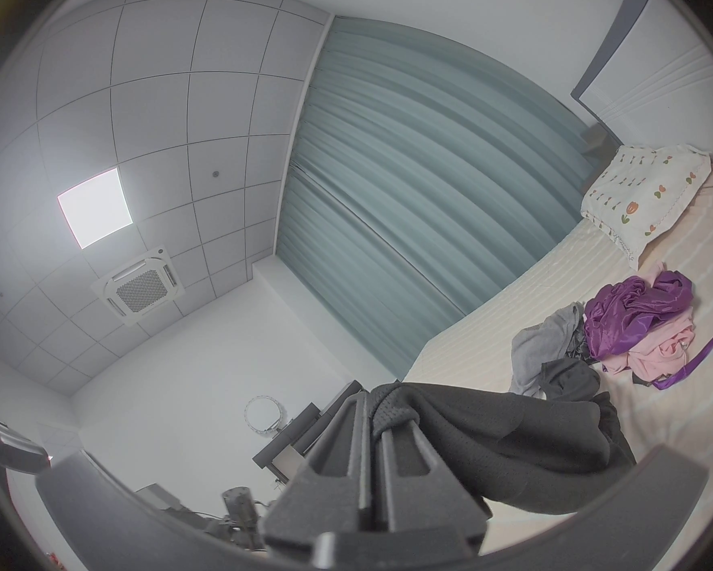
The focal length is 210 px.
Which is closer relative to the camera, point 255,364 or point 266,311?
point 255,364

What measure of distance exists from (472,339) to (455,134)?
4.420 ft

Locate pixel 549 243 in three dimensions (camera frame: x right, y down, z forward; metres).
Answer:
(1.314, -0.294, 1.077)

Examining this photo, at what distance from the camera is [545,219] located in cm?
104.0

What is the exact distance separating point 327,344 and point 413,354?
120.2 cm

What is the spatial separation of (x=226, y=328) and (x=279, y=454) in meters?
1.902

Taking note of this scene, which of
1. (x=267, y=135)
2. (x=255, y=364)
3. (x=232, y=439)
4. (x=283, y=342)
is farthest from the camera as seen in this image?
(x=283, y=342)

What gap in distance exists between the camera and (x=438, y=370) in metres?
1.094

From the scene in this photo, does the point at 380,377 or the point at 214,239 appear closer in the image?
the point at 214,239

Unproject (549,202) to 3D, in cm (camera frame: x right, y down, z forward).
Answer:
(124.3, -54.4, 97.7)

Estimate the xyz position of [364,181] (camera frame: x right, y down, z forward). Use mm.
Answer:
(68, -948, 1802)

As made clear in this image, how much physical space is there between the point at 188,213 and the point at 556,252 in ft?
9.762

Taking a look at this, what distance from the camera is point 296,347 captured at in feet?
9.962

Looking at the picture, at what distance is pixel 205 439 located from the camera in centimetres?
193.1

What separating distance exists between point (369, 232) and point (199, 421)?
3.129 metres

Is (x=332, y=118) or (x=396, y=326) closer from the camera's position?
(x=332, y=118)

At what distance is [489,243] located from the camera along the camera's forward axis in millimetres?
1376

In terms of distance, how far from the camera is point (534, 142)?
875mm

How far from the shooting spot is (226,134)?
1474 mm

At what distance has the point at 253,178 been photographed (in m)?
2.092

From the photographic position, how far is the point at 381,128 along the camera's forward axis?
1.456m

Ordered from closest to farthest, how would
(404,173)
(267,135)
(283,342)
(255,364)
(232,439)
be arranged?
(404,173), (267,135), (232,439), (255,364), (283,342)

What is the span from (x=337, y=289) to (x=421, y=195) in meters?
1.655
